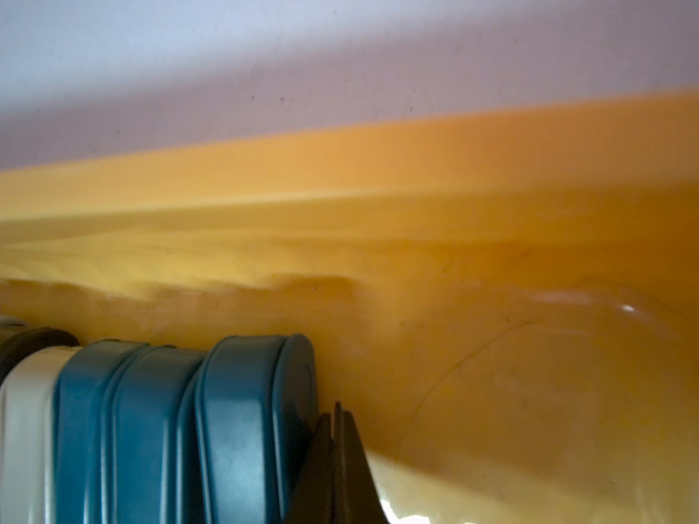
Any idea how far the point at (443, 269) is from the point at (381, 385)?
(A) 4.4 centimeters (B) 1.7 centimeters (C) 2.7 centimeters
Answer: A
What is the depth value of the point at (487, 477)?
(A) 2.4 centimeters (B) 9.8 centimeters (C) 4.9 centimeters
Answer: B
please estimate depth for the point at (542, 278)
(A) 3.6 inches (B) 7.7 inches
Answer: A
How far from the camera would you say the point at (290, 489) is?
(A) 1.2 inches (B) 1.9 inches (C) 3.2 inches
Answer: C
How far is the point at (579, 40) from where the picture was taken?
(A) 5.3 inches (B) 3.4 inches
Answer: B
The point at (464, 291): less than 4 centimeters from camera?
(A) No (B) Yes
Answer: A
